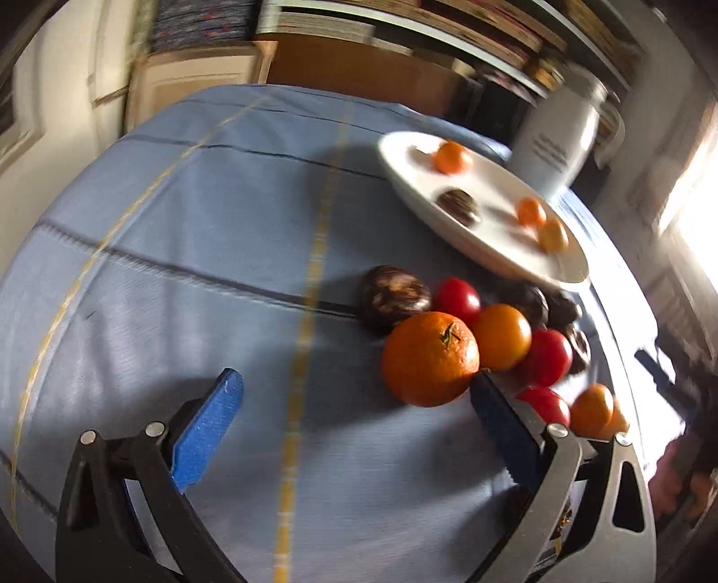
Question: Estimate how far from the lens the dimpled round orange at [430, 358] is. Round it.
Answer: approx. 0.11 meters

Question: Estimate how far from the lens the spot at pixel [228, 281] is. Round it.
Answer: approx. 0.15 meters

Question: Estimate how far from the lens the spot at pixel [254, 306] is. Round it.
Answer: approx. 0.14 meters

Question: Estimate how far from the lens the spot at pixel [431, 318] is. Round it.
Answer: approx. 0.12 meters

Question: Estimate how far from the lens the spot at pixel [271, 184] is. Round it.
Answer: approx. 0.21 meters

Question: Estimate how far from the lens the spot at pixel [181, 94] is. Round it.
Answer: approx. 0.74 meters

